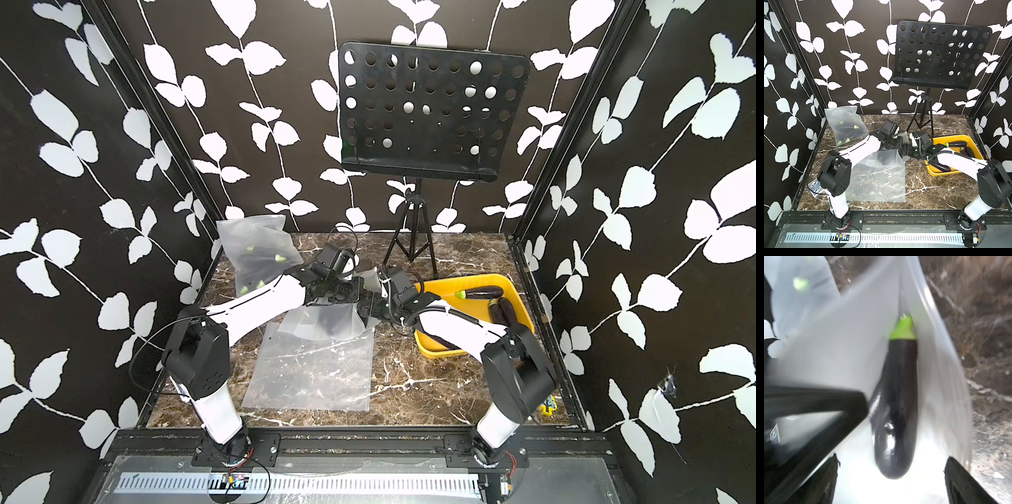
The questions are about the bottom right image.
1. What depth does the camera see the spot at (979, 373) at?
159 millimeters
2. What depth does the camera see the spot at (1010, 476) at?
138 millimeters
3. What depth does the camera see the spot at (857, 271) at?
291 millimeters
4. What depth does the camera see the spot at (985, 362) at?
157 millimeters
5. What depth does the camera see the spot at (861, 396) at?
87 millimeters
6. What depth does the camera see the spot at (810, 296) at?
323 millimeters
